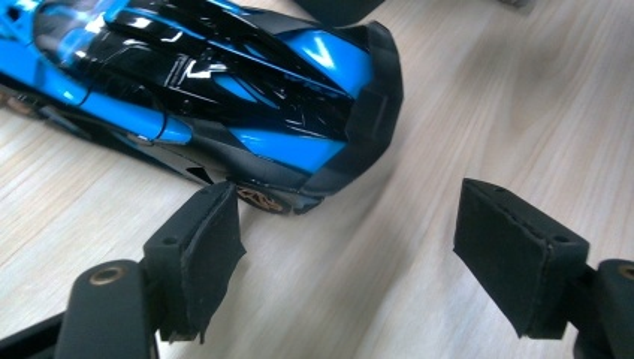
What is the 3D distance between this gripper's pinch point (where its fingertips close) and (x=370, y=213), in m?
0.015

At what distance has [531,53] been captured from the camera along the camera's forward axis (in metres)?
0.167

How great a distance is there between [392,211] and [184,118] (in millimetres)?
79

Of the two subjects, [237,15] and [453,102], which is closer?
[237,15]

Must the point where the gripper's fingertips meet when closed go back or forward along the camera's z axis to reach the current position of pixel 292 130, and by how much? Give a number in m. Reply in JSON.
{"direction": "back", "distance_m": 0.026}

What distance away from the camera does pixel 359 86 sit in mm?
91

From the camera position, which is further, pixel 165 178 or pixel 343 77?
pixel 165 178

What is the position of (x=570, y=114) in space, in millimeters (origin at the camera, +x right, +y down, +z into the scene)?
(123, -31, 155)

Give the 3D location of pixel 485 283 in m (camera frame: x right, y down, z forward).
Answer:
(0.043, 0.026, 0.081)

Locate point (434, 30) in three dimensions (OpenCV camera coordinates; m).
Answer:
(0.060, -0.075, 0.162)

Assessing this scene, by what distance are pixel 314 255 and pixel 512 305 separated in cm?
6.1

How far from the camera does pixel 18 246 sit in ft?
0.329

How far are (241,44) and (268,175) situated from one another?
1.53 inches

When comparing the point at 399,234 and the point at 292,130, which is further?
the point at 399,234

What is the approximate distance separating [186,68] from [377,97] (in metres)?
0.053

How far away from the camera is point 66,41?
0.325 ft

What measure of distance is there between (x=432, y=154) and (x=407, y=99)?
0.091 ft

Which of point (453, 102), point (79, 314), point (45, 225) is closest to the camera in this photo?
point (79, 314)

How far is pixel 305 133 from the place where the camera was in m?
0.087

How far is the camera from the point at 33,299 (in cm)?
9.6

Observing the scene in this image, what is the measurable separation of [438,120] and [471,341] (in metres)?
0.088

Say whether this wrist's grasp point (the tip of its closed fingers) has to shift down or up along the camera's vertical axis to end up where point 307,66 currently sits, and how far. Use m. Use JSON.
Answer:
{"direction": "up", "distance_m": 0.038}

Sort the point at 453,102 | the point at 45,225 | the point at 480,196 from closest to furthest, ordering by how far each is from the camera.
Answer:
the point at 480,196 → the point at 45,225 → the point at 453,102

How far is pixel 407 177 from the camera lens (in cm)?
12.9

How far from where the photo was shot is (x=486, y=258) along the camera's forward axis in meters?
0.079

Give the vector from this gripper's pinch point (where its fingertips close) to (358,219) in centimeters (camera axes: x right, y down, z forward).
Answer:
(0.5, 0.8, 0.7)

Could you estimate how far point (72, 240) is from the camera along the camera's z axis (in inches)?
4.05
